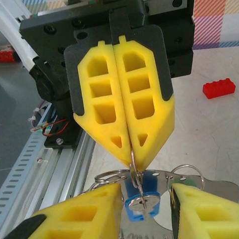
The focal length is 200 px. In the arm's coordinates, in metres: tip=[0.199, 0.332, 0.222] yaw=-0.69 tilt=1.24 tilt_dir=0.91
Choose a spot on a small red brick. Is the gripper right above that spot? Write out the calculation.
Small red brick: pixel (218, 88)
Where the gripper would land: (148, 208)
Gap right in the image ≈ 0.150 m
Gap up in the image ≈ 0.313 m
Image right, in the arm's axes = (cos(yaw), sin(yaw)) = (cos(-0.69), sin(-0.69)) = (0.771, -0.637)
Image up, in the arm's axes = (-sin(yaw), cos(yaw)) = (0.637, 0.771)
Move = gap right * image right + gap up * image up = 0.150 * (0.771, -0.637) + 0.313 * (0.637, 0.771) = (0.315, 0.146) m
New position = tip + move = (0.199, 0.332) + (0.315, 0.146) = (0.514, 0.478) m
Distance to move = sqrt(0.315^2 + 0.146^2) = 0.347 m
Lined up (within 0.02 m)? 0.347 >= 0.02, so no
